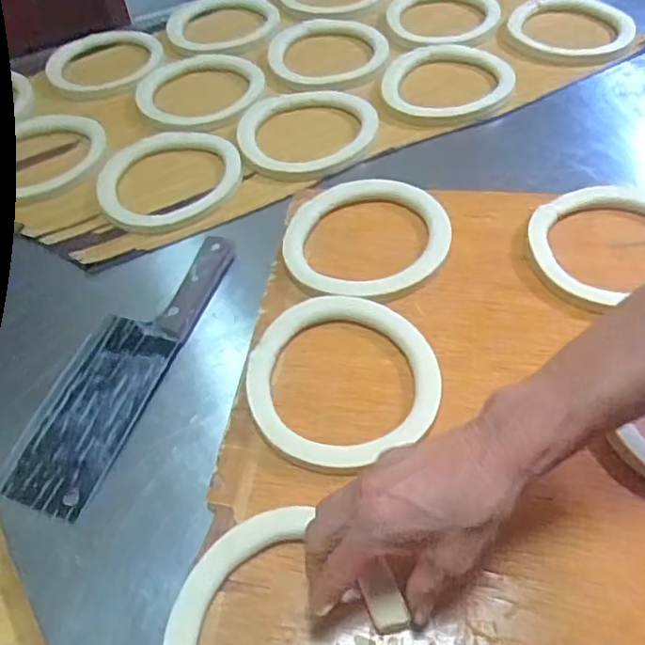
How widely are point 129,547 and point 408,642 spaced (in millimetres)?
205

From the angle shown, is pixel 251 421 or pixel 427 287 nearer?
pixel 251 421

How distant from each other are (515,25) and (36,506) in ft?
2.68

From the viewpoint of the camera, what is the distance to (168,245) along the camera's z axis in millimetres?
620

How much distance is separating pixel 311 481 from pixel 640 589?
224 mm

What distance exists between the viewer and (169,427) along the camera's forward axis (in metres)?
0.49

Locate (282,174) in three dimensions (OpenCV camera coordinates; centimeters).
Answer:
(-4.4, -16.1, 66.2)

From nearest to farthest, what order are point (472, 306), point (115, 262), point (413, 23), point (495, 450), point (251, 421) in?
point (495, 450) < point (251, 421) < point (472, 306) < point (115, 262) < point (413, 23)

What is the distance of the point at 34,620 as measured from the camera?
409 millimetres

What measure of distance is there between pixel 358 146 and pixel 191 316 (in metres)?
0.28

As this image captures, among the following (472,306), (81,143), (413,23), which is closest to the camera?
(472,306)

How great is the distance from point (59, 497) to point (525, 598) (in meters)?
0.34

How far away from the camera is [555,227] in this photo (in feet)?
1.91

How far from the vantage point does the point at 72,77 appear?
84.9cm

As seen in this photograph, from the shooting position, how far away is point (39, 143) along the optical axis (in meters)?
0.75

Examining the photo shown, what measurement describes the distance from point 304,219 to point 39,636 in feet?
1.37

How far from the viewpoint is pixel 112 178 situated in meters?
0.67

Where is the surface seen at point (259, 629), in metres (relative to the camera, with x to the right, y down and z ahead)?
(-0.040, 0.196, 0.388)

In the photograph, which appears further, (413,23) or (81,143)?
(413,23)

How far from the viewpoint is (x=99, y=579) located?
42.4cm

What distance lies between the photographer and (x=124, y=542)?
43.8 centimetres

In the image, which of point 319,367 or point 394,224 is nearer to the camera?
point 319,367

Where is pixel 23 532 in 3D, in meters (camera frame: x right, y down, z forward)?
(-0.219, 0.154, 0.447)
